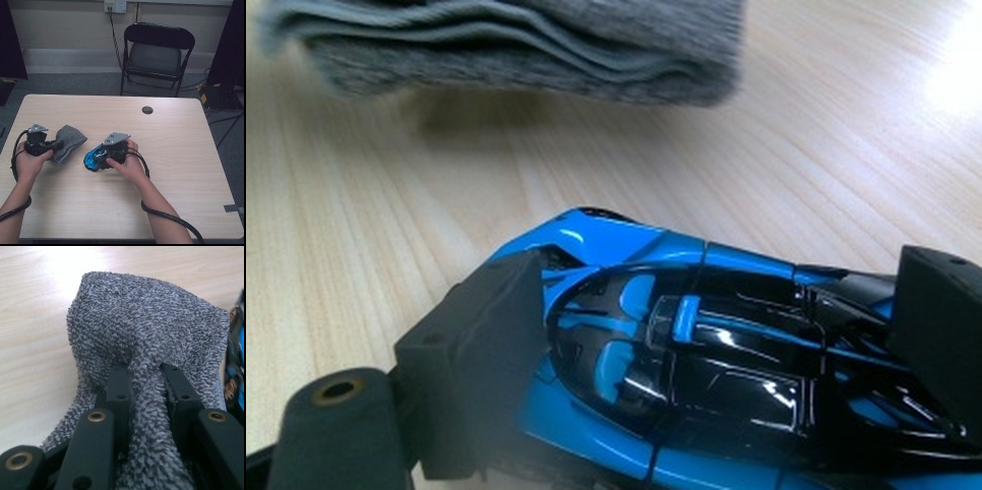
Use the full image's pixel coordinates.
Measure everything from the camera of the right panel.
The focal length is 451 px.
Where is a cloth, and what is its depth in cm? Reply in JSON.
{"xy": [519, 40], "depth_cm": 13.8}
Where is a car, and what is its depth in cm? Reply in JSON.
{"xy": [706, 350], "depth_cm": 9.4}
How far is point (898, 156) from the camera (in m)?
0.191
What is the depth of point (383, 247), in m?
0.144
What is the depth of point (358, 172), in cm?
16.4
